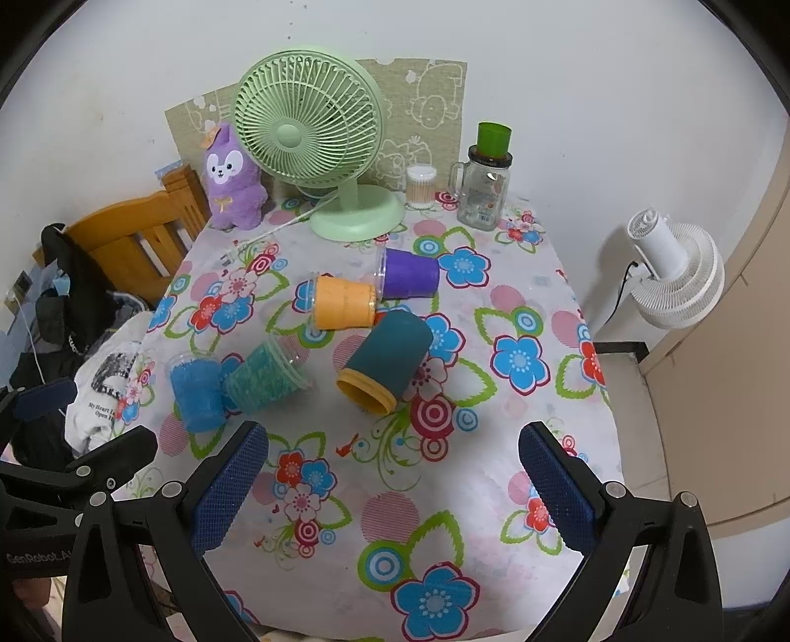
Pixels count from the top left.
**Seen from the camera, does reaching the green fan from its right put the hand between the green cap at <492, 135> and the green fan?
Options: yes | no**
yes

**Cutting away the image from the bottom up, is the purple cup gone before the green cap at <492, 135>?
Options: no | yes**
yes

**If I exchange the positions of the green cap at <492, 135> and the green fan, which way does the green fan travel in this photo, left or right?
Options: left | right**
right

